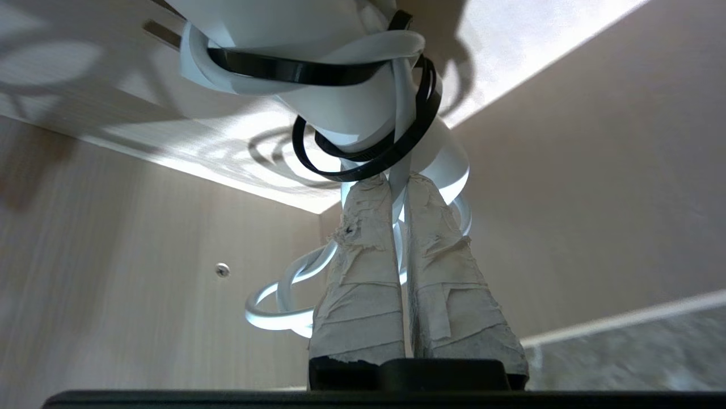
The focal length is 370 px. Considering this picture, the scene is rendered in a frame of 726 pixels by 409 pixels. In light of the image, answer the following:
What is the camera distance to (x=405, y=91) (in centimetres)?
10.6

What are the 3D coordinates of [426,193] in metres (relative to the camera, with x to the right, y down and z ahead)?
(0.018, -0.002, 0.106)

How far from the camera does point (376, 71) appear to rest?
9.7 cm

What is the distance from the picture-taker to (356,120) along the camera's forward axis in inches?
4.15

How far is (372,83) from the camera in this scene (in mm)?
99

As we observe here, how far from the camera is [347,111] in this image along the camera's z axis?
102mm

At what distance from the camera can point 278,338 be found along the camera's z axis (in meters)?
0.206

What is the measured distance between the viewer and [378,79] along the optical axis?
0.327ft

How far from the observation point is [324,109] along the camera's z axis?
10.1 cm

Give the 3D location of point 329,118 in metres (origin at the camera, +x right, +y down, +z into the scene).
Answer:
(-0.010, -0.023, 0.104)

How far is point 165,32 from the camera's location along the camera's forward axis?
13.3cm

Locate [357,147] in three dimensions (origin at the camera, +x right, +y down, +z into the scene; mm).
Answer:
(-2, -16, 114)
